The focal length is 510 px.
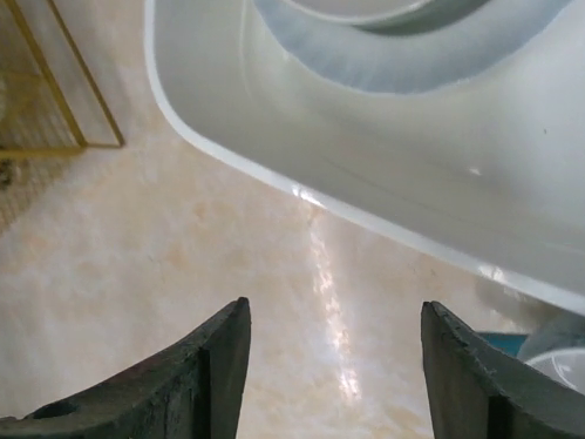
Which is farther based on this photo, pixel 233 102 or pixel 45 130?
pixel 45 130

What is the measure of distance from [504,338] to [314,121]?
0.18 metres

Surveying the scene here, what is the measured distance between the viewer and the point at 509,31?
0.23 m

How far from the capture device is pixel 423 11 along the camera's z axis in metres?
0.22

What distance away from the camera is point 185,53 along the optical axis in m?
0.31

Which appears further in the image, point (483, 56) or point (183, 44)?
point (183, 44)

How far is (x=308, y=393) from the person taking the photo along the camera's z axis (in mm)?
376

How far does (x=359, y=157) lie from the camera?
0.32 m

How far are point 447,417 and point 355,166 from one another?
22.5 cm

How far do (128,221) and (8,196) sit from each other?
130mm

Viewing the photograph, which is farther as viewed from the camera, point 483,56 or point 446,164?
point 446,164

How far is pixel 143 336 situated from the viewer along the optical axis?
1.515 feet

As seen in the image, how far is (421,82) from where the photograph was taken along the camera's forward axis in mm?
256

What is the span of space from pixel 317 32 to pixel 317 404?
0.844 feet

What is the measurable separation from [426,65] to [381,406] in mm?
228

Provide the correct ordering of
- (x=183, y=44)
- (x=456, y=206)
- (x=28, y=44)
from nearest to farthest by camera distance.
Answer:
(x=456, y=206)
(x=183, y=44)
(x=28, y=44)

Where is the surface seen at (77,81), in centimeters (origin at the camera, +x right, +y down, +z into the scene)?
(-18.0, -11.6, 45.4)

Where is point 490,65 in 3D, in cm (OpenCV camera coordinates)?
(9.5, -7.4, 23.6)

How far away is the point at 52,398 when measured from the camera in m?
0.55

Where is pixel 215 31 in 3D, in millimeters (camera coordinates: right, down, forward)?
(-47, -117, 325)

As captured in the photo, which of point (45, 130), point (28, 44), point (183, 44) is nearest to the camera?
point (183, 44)

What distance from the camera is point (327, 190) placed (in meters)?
0.26

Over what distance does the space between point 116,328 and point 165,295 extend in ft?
0.25
